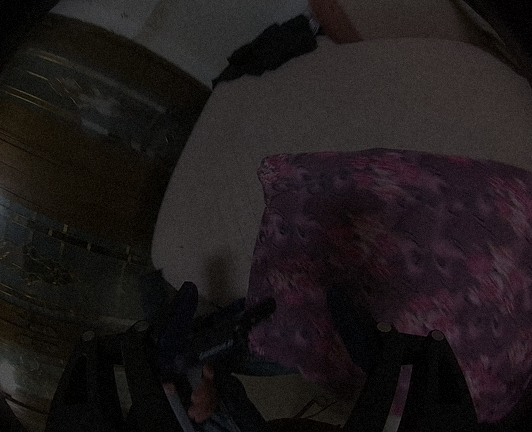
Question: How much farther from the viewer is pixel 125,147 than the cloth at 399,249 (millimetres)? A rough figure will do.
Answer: 615 millimetres

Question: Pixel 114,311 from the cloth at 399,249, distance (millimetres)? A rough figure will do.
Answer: 1330 millimetres

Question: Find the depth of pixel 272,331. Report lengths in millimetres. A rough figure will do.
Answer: 240 millimetres

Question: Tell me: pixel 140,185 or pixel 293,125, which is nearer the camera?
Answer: Pixel 293,125

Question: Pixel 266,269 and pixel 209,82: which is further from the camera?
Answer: Pixel 209,82

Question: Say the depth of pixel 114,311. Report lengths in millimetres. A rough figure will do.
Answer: 891 millimetres

